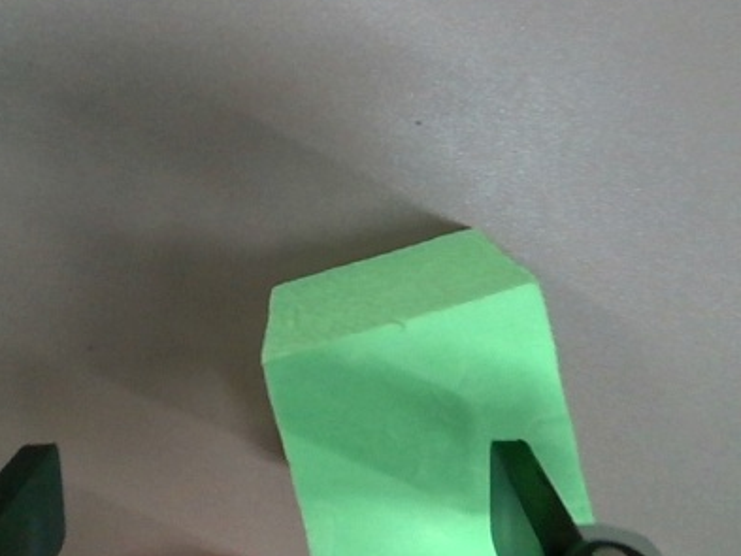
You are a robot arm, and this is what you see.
vertical aim offset for the green block at (410, 357), gripper frame	up by 27 millimeters
sideways offset of the green block at (410, 357) from fingertips	right by 28 millimeters
